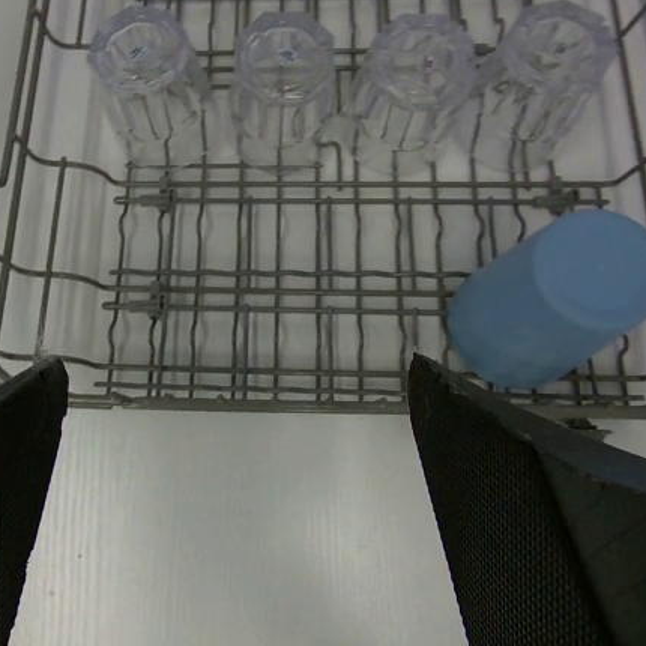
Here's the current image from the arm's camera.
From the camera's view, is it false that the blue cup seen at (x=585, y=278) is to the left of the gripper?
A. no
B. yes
B. yes
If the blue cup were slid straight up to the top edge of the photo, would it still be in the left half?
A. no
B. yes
A. no
